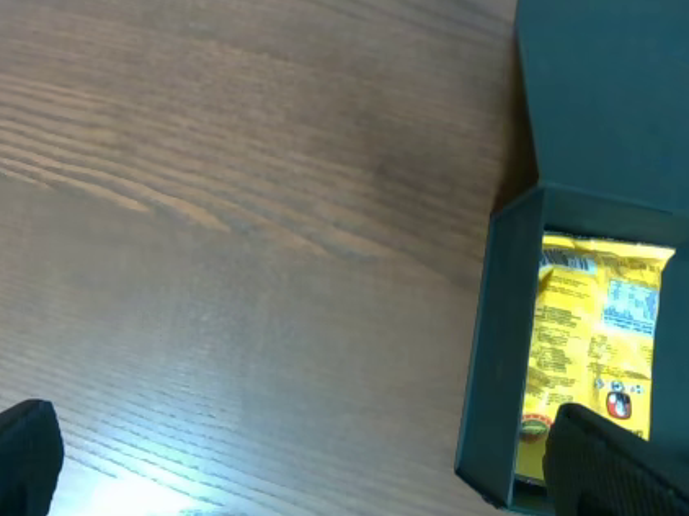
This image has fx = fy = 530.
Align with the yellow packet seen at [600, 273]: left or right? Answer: right
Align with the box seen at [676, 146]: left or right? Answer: right
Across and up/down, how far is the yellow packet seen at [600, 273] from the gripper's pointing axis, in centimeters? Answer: 19.4 centimeters right, 9.5 centimeters down
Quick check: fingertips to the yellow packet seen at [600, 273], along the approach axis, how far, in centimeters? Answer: 22.5 centimeters
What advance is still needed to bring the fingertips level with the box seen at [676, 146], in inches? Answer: 10.3 inches
